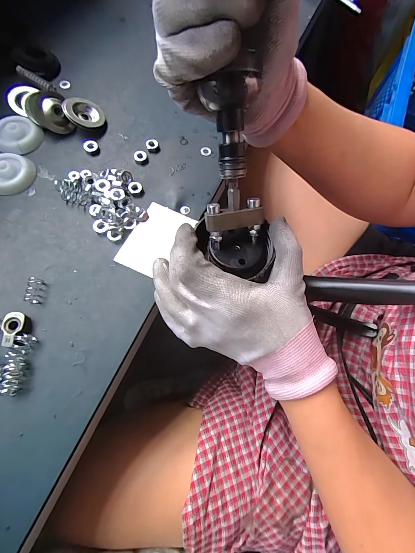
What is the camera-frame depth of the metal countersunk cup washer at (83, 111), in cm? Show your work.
Edge pixels: (61, 104), (106, 123)
Actual span across the line of sight ≈ 5.3 cm
Span in the image = √((106 - 61)² + (123 - 104)²) = 49 px
Focal length ≈ 270 px
Distance from the camera = focal length × actual span / span in the image = 270 × 5.3 / 49 = 29.2 cm
